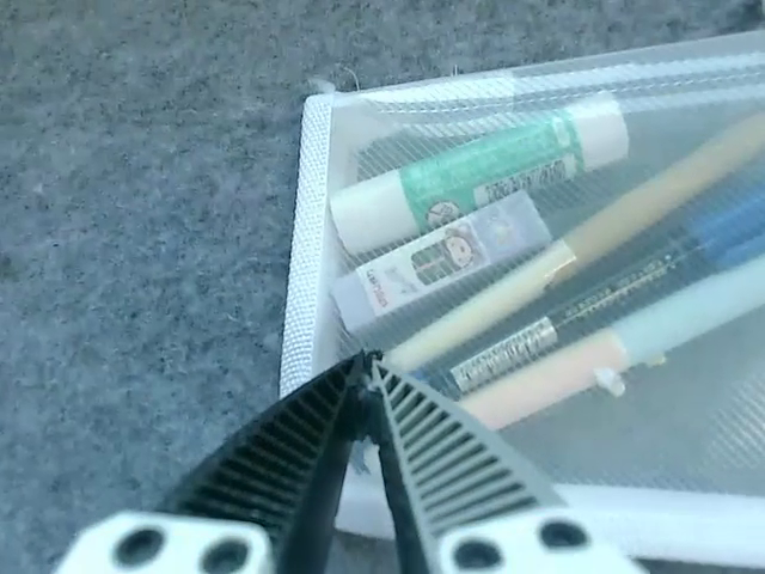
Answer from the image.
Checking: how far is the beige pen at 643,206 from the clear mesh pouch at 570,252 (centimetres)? About 2.2 cm.
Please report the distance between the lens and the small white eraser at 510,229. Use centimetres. About 14.4 cm.
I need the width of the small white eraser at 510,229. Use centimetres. About 1.6 cm.
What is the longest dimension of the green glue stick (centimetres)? About 8.6 cm.
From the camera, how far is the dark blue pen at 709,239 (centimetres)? About 13.6 cm.
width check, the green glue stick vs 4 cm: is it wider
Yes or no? No.
